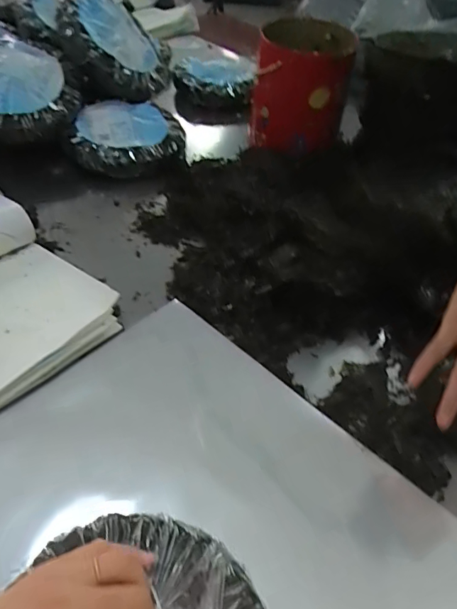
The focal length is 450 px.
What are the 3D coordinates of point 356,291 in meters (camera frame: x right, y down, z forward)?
(0.145, -0.015, 0.508)

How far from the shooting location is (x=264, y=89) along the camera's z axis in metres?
0.74

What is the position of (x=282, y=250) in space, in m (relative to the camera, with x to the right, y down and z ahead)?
(0.065, -0.064, 0.539)

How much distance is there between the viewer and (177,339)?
510 millimetres

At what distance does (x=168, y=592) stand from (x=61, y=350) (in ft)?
0.87

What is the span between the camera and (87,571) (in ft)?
0.92

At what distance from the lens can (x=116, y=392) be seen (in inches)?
18.89

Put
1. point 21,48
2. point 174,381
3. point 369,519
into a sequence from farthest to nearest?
1. point 21,48
2. point 174,381
3. point 369,519

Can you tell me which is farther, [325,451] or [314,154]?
[314,154]

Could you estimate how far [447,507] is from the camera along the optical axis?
0.41 metres

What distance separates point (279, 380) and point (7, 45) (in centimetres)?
70.0

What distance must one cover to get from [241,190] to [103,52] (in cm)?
35.3

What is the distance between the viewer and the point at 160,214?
0.68 meters

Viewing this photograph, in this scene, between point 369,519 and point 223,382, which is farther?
point 223,382

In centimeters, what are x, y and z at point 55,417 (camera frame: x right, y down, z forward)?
(-17.5, 11.4, 45.6)

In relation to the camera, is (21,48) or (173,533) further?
(21,48)

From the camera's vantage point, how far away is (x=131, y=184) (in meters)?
0.75

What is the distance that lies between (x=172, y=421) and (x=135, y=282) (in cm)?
18.9

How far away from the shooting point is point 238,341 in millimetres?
521

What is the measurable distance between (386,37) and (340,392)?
534 mm

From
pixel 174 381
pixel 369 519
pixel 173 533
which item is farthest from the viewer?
pixel 174 381

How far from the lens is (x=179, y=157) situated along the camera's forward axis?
77.8cm

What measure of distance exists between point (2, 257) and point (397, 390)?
1.648ft
